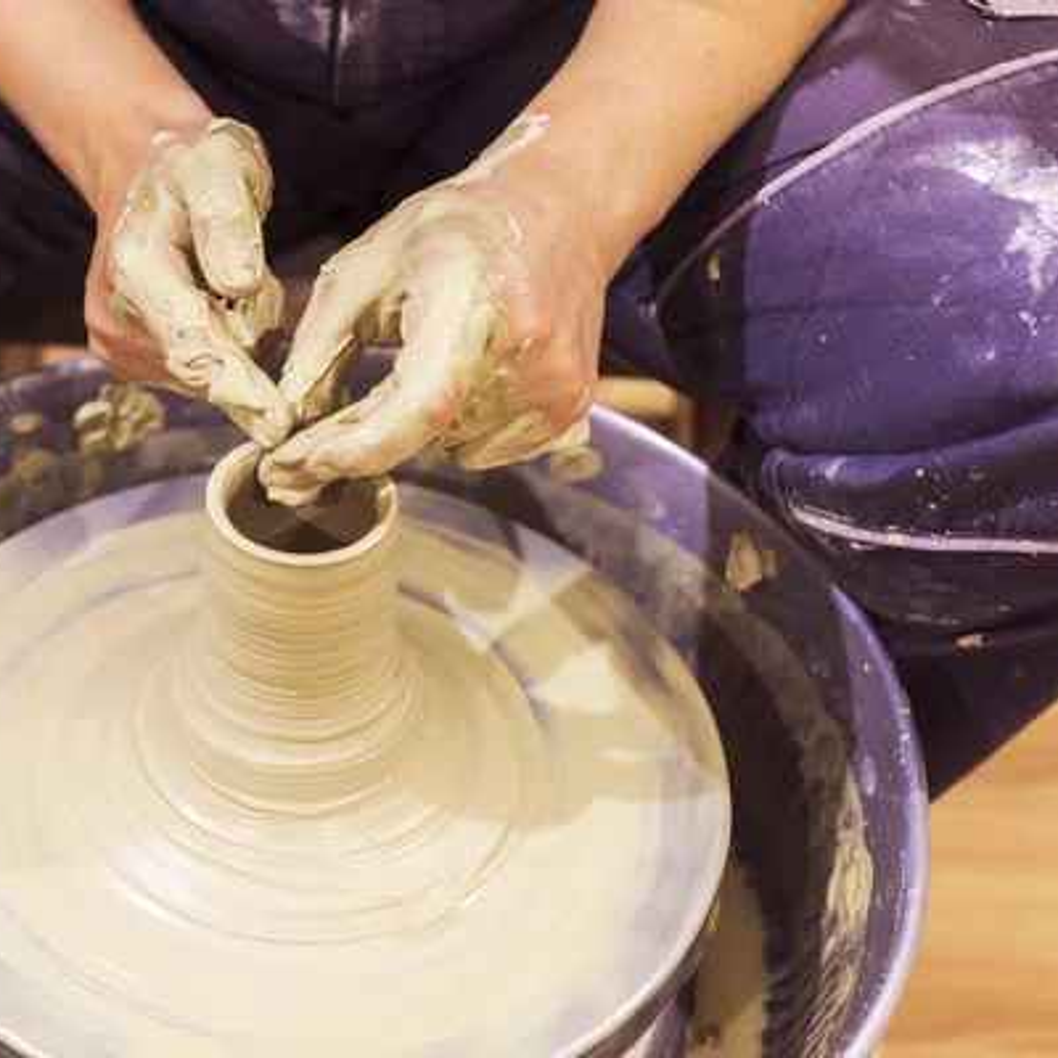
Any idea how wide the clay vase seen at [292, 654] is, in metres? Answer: 0.076 m or so.
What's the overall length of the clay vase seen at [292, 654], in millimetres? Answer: Approximately 125 mm.
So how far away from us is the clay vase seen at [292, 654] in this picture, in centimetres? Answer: Estimated at 79.8 cm.
